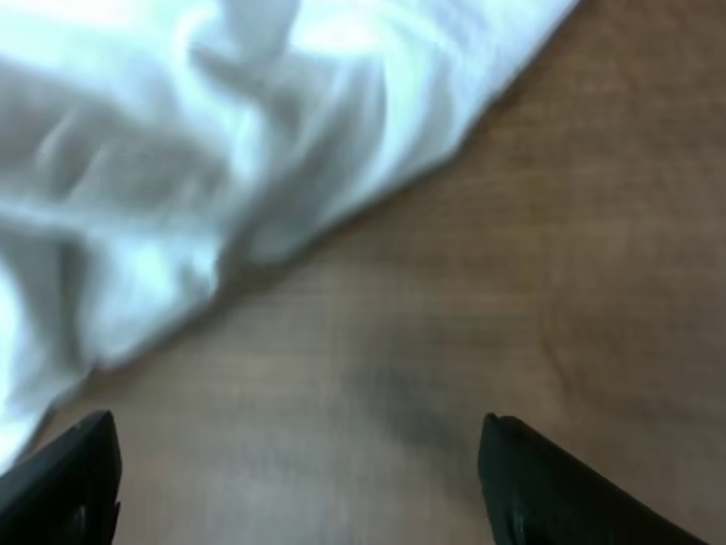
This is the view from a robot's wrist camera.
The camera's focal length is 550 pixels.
pointing at the white cloth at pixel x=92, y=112: required horizontal and vertical move
A) right: 2.3 inches, then up: 1.6 inches B) right: 2.3 inches, then down: 1.6 inches C) left: 2.3 inches, then down: 1.6 inches D) left: 2.3 inches, then up: 1.6 inches
Answer: D) left: 2.3 inches, then up: 1.6 inches
Tell me the along-axis distance from the gripper's tips to the white cloth.
A) 2.9 inches B) 1.5 inches
Answer: A) 2.9 inches
